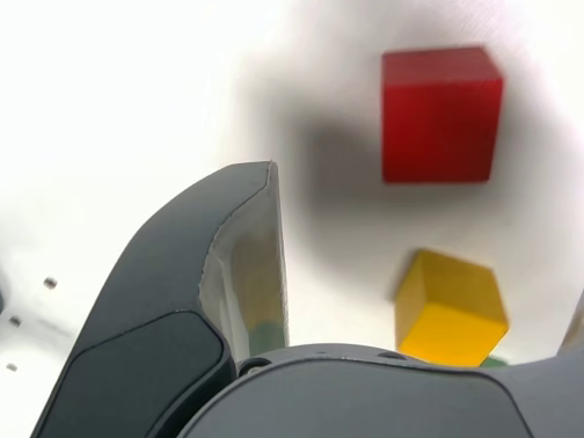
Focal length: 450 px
(1) Would the spot at pixel x=100, y=155 be farther from the viewpoint than the spot at pixel x=72, y=284?
Solution: no
(2) What's the z-distance of the spot at pixel x=391, y=304 from the camera? No need to be exact.
Solution: 0.27 m
(3) Is it the case that the spot at pixel x=80, y=88 lies farther from the camera than the spot at pixel x=117, y=199?
Solution: no
(4) So how far away from us is the spot at pixel x=114, y=20 in this picture? No need to be exact.
Solution: 0.19 m
